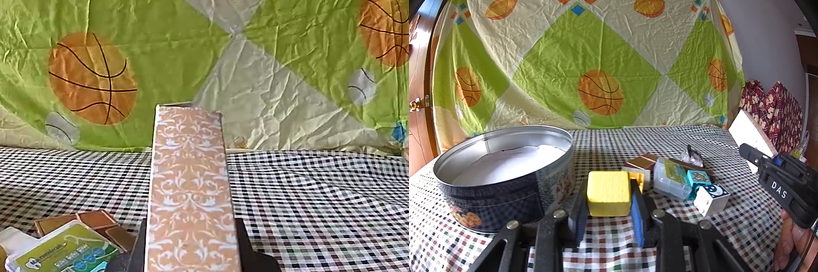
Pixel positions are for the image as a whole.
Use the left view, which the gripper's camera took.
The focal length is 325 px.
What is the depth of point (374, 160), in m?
0.49
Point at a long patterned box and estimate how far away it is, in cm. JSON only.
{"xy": [192, 204], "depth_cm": 9.4}
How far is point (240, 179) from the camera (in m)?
0.46
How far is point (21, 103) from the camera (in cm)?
53.2
